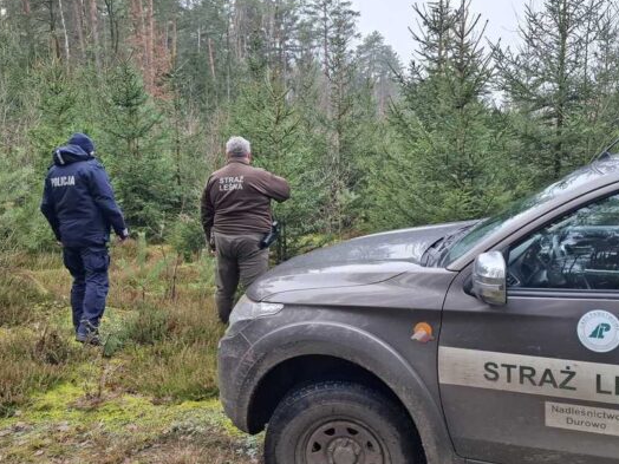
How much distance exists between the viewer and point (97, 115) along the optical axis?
1430cm

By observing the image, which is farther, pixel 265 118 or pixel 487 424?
pixel 265 118

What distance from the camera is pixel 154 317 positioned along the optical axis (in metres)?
6.27

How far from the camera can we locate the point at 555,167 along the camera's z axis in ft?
24.7

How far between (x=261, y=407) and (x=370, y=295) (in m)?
1.01

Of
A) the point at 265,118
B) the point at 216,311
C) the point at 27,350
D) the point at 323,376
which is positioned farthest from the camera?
the point at 265,118

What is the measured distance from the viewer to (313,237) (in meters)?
8.66

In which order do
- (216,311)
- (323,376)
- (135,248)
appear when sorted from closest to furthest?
(323,376) → (216,311) → (135,248)

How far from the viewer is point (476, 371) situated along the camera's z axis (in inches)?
104

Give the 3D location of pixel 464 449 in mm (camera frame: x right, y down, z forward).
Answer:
(743, 1041, 2731)

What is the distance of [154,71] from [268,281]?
20769 mm

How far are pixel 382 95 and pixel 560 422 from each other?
60.3 m

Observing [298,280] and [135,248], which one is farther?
[135,248]

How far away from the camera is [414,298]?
280cm

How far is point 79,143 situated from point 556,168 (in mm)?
5787

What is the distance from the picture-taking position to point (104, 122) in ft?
41.3

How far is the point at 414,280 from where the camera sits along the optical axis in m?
2.85

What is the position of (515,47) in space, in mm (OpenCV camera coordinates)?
(2927, -2617, 8116)

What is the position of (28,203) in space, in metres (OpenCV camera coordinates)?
(-4.78, -0.48, 10.44)

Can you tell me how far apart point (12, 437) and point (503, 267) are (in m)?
3.86

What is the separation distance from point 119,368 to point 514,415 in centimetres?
400

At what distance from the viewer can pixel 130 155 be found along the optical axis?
12.1m
